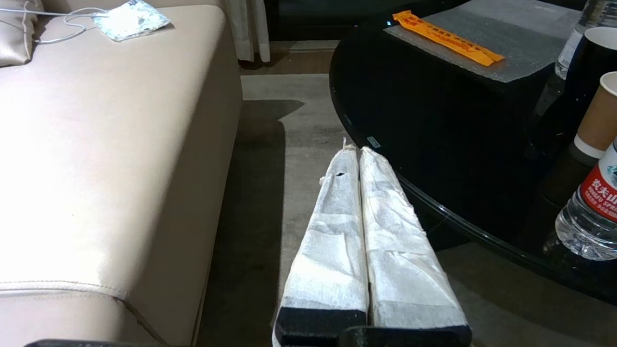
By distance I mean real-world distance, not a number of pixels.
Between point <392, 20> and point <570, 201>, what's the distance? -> The distance is about 598 millimetres.
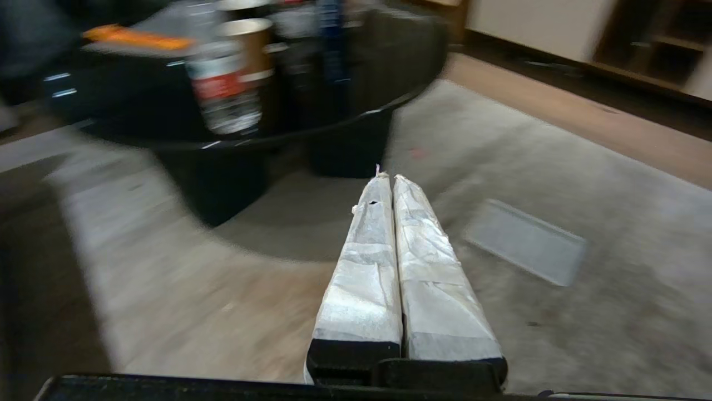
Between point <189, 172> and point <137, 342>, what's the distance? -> The distance is about 395 millimetres.
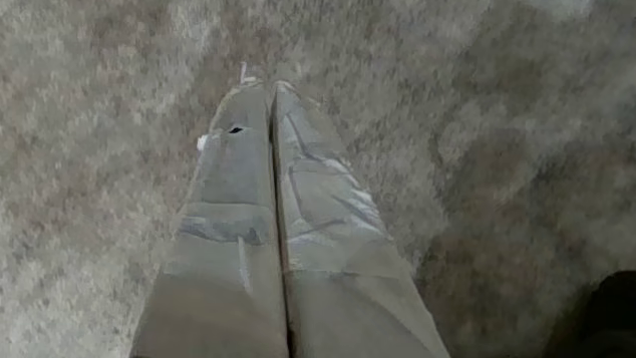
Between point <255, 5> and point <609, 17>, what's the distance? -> The distance is about 293 millimetres.
